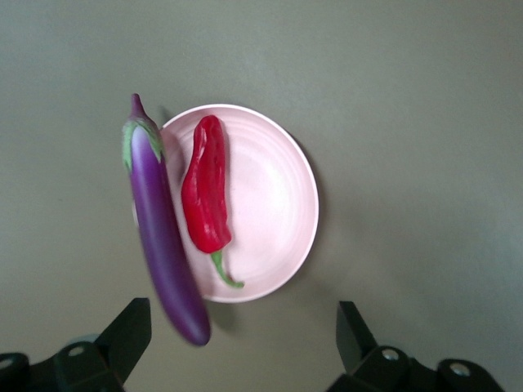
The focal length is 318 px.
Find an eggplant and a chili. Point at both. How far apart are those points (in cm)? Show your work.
Eggplant: at (162, 232), depth ~ 29.9 cm
Chili: at (206, 185), depth ~ 30.3 cm
Difference in the image plane ~ 6.0 cm
Depth difference = 30.3 - 29.9 = 0.4 cm
Distance = sqrt(difference in the image plane**2 + depth difference**2) = sqrt(6.0**2 + 0.4**2) = 6.0 cm
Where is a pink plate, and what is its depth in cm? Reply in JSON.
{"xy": [277, 204], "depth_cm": 32.0}
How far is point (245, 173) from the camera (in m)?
0.33
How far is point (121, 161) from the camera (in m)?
0.37
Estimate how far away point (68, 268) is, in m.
0.41
